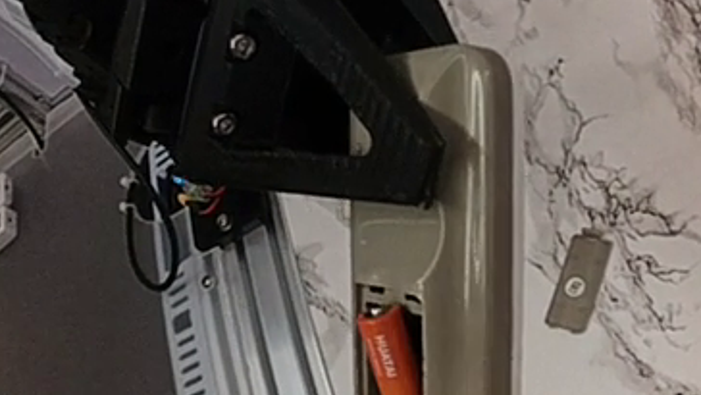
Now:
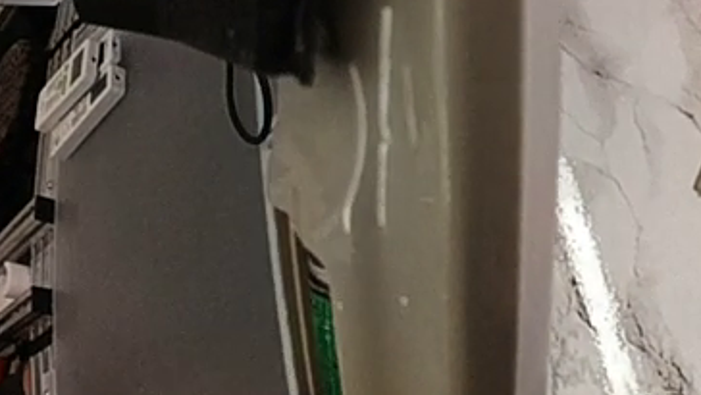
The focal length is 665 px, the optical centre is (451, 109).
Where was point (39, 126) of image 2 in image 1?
out of view
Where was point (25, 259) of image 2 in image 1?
out of view
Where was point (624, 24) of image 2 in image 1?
hidden
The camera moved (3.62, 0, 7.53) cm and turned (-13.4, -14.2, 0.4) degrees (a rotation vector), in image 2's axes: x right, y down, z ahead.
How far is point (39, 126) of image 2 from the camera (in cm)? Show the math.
In image 1: out of view, so can't triangulate
Depth ≈ 66.8 cm
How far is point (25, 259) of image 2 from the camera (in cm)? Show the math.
In image 1: out of view, so can't triangulate
Depth ≈ 68.9 cm
